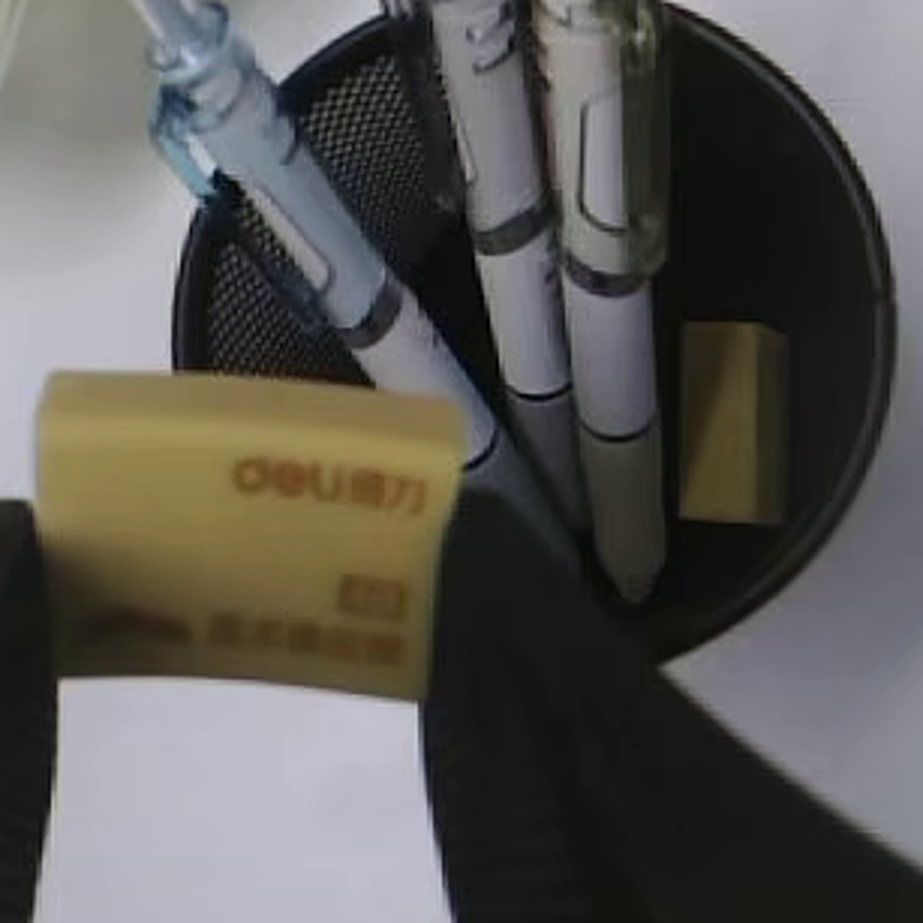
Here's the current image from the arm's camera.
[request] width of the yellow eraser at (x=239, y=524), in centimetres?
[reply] Around 2.9 centimetres
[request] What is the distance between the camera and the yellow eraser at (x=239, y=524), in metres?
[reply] Around 0.106 metres
